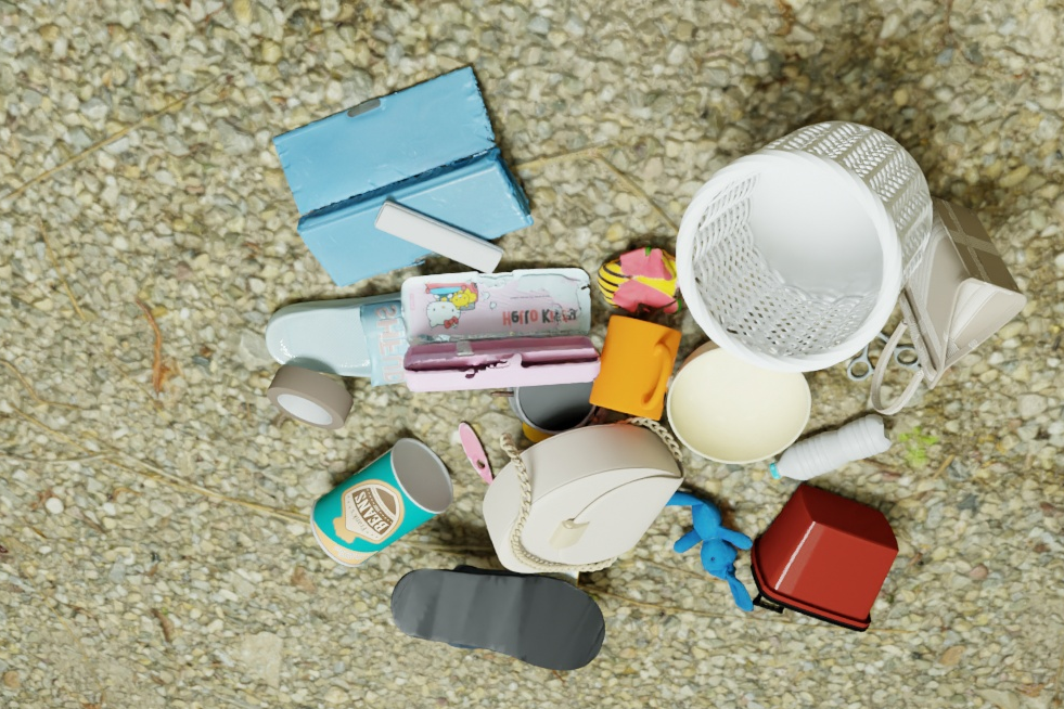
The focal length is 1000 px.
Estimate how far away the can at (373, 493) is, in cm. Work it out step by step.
Endpoints: (321, 548), (441, 460)
Actual size ≈ 17.9 cm
Size in pixels = √((441 - 321)² + (548 - 460)²) = 149 px
Distance = focal length × actual size / size in pixels = 1000 × 17.9 / 149 = 120.1 cm
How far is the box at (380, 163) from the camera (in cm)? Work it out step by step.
Endpoints: (298, 232), (505, 161)
Actual size ≈ 22.1 cm
Size in pixels = √((505 - 298)² + (232 - 161)²) = 219 px
Distance = focal length × actual size / size in pixels = 1000 × 22.1 / 219 = 100.9 cm
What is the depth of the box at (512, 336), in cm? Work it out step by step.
Endpoints: (402, 362), (598, 351)
Actual size ≈ 20.3 cm
Size in pixels = √((598 - 402)² + (362 - 351)²) = 196 px
Distance = focal length × actual size / size in pixels = 1000 × 20.3 / 196 = 103.6 cm
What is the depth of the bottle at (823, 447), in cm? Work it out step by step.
Endpoints: (771, 472), (885, 430)
Actual size ≈ 13.9 cm
Size in pixels = √((885 - 771)² + (472 - 430)²) = 121 px
Distance = focal length × actual size / size in pixels = 1000 × 13.9 / 121 = 114.9 cm
